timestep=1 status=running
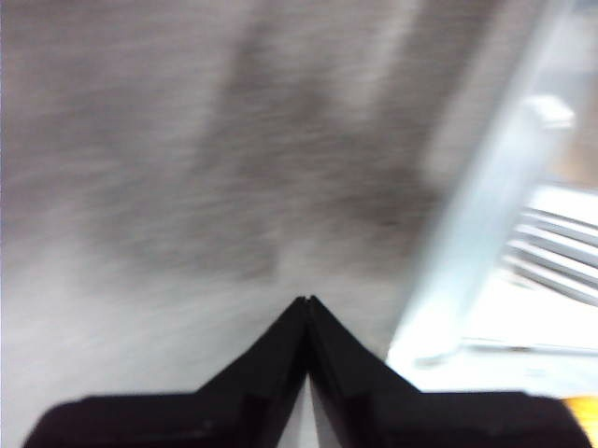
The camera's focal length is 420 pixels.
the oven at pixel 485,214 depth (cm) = 17.0
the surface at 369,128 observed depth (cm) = 14.2
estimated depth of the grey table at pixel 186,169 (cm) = 11.6
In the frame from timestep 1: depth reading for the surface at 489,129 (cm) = 16.9
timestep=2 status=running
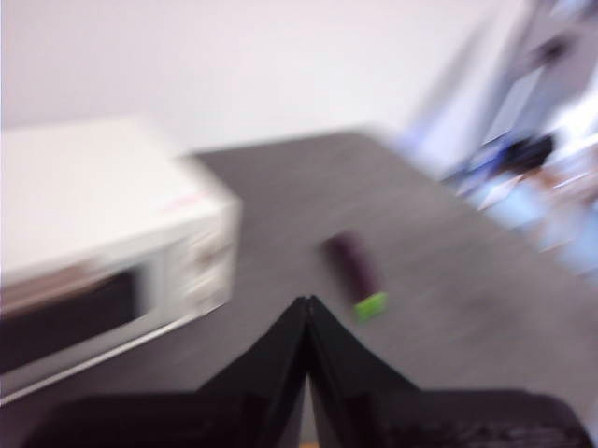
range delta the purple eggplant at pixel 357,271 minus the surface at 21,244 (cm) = 32.3
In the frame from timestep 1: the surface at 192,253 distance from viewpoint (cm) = 12.7
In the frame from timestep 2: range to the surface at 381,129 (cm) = 123.9
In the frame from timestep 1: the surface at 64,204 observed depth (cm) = 10.4
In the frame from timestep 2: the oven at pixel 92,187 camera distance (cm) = 41.3
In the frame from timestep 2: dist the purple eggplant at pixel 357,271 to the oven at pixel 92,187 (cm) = 39.9
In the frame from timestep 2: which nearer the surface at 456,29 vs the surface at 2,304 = surface at 2,304
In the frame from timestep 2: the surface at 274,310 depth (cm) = 61.3
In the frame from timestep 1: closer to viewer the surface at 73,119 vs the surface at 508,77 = surface at 73,119
